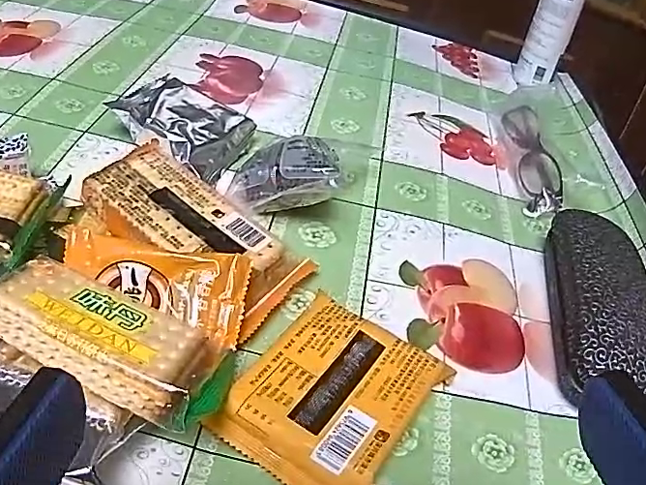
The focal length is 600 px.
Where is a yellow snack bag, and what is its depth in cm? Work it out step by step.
Position in the image: (321, 410)
Edges: (255, 363), (394, 444)
Apparent size = √((394 − 255)² + (444 − 363)²) = 161 px
Real size ≈ 6.8 cm
Depth = focal length × real size / apparent size = 600 × 6.8 / 161 = 25.3 cm
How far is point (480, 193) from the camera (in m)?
0.430
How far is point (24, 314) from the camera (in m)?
0.203
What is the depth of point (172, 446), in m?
0.225
